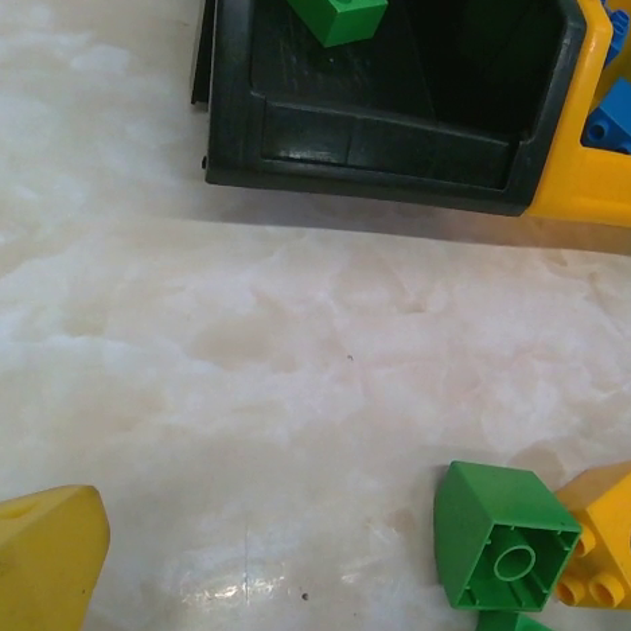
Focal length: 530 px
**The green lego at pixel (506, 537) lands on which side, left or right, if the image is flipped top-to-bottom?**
Right

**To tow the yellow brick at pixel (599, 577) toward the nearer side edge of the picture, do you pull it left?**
No

